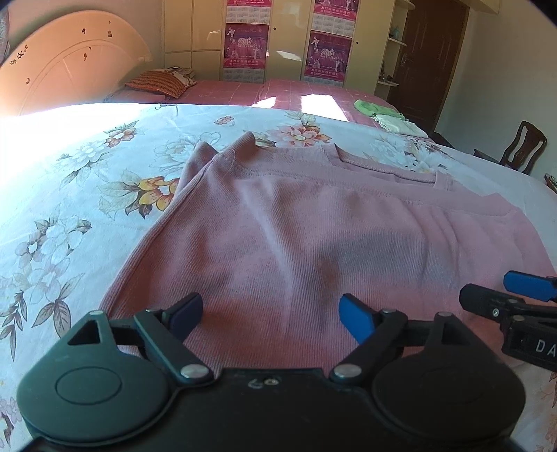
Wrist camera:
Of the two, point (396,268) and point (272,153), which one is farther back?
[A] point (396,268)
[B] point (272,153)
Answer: B
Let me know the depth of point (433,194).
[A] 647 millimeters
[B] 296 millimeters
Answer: B
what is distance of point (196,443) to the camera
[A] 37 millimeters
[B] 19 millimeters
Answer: A
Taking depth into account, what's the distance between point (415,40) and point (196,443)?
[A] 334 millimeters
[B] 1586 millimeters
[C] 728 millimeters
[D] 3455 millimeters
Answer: D
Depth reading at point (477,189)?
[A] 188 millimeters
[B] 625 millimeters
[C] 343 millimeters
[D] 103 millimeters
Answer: C
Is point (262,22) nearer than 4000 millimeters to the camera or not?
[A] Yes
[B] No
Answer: A
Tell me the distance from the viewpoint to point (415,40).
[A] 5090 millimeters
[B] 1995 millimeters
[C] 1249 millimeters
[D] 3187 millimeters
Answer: B
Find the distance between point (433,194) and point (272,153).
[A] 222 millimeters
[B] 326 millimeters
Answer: A
